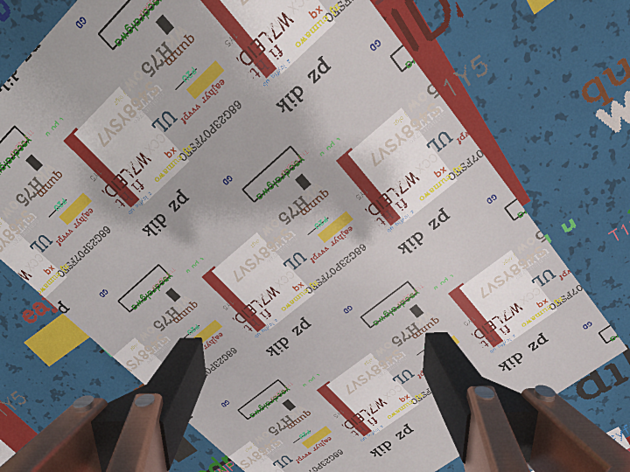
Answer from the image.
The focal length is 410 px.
Q1. How much distance separates the camera from the point at x=487, y=374?
A1. In this image, the depth of the point at x=487, y=374 is roughly 22.0 centimetres.

Q2. The point at x=165, y=155 further away than the point at x=437, y=457? Yes or no?
A2. no

Q3. Not the pixel distance, the real one: how far is the point at x=165, y=155 from the point at x=487, y=374?
A3. The actual distance between the point at x=165, y=155 and the point at x=487, y=374 is close to 20.0 centimetres.

Q4. Using depth, how far is the point at x=361, y=358 from the point at x=437, y=457?
A4. Measured point to point, the point at x=361, y=358 and the point at x=437, y=457 are 8.0 centimetres apart.

Q5. distance camera the point at x=452, y=178
A5. Looking through the camera, the point at x=452, y=178 is about 19.0 centimetres away.

Q6. What's the camera depth reading for the point at x=250, y=24?
A6. In camera coordinates, the point at x=250, y=24 has a depth of 17.2 centimetres.

Q7. Tell me how far into the scene the point at x=361, y=358 sits, measured from the camera.
A7. Looking through the camera, the point at x=361, y=358 is about 21.8 centimetres away.

Q8. How far into the scene is the point at x=499, y=189, counting from the camera?
A8. The camera sees the point at x=499, y=189 at a depth of 19.1 centimetres.

